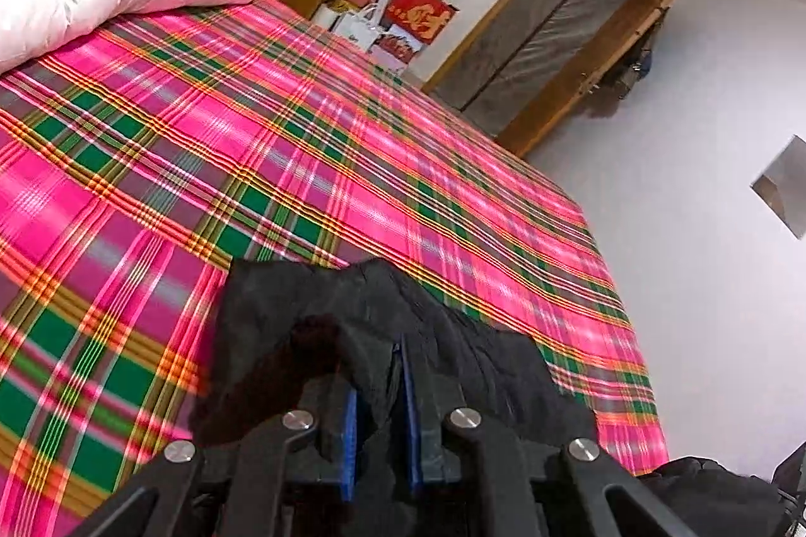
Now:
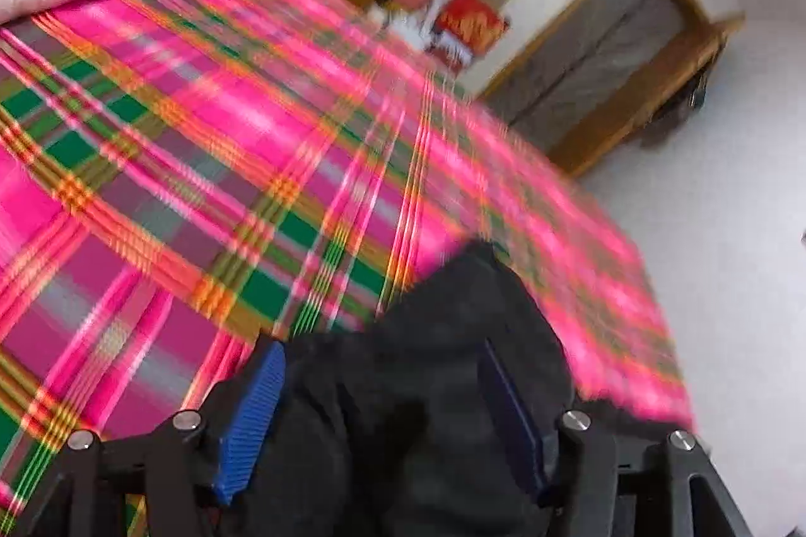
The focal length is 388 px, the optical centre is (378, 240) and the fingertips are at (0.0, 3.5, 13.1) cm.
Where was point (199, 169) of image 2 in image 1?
[183, 164]
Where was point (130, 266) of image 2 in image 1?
[144, 228]
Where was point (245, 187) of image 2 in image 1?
[216, 173]
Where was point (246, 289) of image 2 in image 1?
[221, 238]
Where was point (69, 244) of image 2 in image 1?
[102, 217]
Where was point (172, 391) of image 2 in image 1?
[177, 300]
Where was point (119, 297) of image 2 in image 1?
[139, 248]
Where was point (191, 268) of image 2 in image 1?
[184, 227]
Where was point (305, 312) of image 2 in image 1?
[263, 251]
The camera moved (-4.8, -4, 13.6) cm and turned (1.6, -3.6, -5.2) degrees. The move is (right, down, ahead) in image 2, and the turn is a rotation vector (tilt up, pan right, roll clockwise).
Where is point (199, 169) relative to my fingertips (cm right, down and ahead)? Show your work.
Same point in image 1: (183, 164)
Lens distortion: too large to triangulate
Estimated depth ≈ 29.9 cm
Right of the camera ≈ -15.1 cm
Down from the camera ≈ -6.0 cm
Offset = (right, down, depth) − fingertips = (-15.1, -6.0, 29.9) − (0.0, 3.5, 13.1) = (-15.1, -9.5, 16.8) cm
If I closed now, would that point be between the fingertips? no
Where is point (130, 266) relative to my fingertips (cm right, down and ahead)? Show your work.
Same point in image 1: (144, 228)
Lens distortion: too large to triangulate
Estimated depth ≈ 21.7 cm
Right of the camera ≈ -16.3 cm
Down from the camera ≈ 1.7 cm
Offset = (right, down, depth) − fingertips = (-16.3, 1.7, 21.7) − (0.0, 3.5, 13.1) = (-16.3, -1.8, 8.6) cm
If I closed now, would that point be between the fingertips? no
